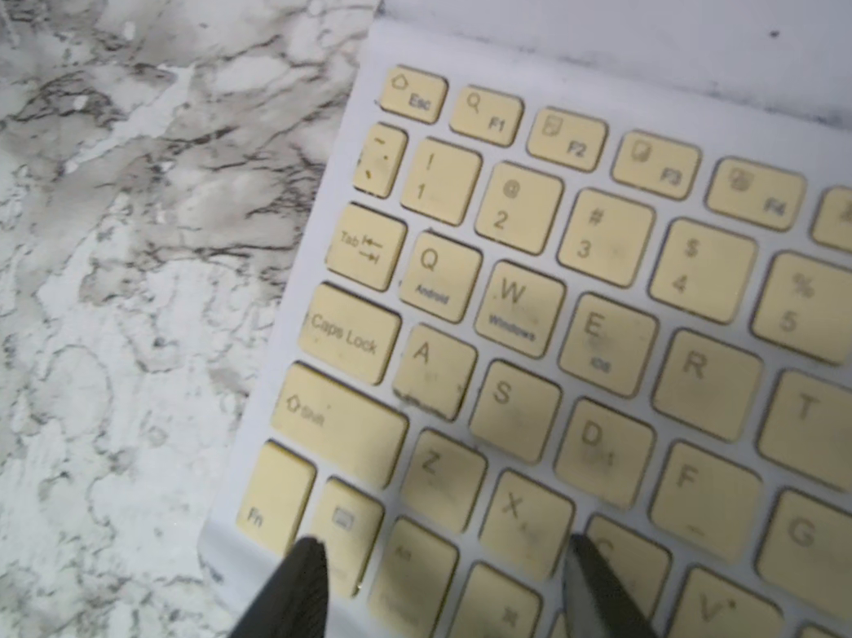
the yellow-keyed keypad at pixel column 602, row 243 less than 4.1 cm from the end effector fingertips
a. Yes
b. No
b
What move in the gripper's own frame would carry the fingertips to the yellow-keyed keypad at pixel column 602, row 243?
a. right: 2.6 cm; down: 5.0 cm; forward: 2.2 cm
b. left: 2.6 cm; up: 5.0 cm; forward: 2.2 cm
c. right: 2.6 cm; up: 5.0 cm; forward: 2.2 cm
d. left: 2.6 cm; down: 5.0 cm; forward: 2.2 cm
c
